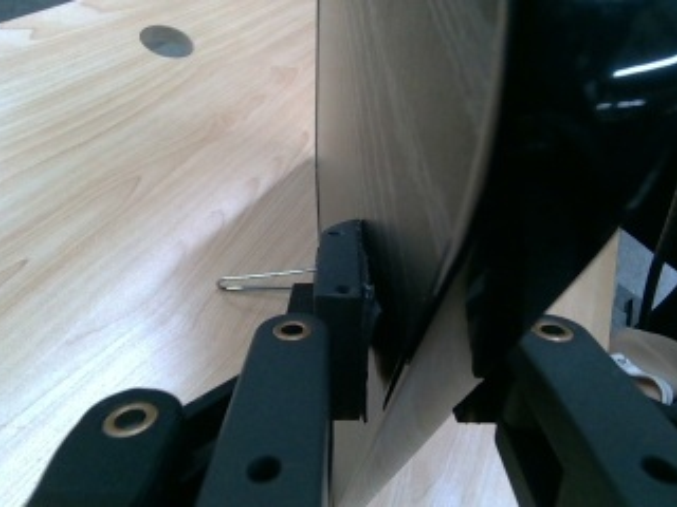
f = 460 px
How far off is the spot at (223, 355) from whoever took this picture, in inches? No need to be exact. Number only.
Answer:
12
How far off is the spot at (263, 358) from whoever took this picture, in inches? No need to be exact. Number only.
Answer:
3
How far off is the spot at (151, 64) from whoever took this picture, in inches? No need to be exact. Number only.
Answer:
17
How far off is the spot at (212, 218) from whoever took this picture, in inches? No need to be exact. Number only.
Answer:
14
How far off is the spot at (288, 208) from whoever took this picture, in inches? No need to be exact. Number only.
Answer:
15
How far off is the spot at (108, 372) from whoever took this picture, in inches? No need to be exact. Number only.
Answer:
10
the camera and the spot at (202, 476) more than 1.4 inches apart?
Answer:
Yes.
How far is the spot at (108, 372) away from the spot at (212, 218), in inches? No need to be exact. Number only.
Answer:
5
